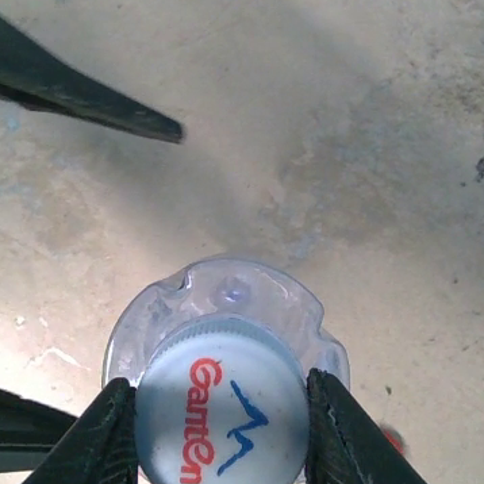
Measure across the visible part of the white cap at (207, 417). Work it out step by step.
True span ≈ 2.9 cm
Opposite edges: (137, 417), (307, 417)
Span in pixels = 307 - 137 = 170 px
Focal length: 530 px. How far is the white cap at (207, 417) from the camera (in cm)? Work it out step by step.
Distance = focal length × true span / span in pixels = 530 × 2.9 / 170 = 9.0 cm
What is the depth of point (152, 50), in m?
0.38
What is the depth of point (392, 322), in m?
0.34
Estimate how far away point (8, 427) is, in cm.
14.7
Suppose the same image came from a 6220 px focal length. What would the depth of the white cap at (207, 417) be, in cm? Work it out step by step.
Distance = focal length × true span / span in pixels = 6220 × 2.9 / 170 = 106.1 cm
